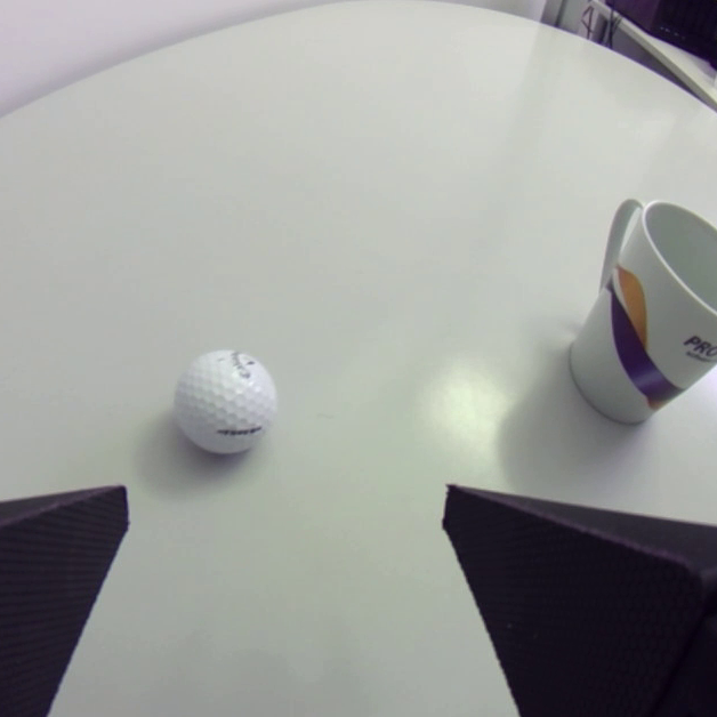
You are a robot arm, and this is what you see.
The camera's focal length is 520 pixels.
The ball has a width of 1.6 inches.
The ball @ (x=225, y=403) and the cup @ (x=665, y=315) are 7.6 inches apart.
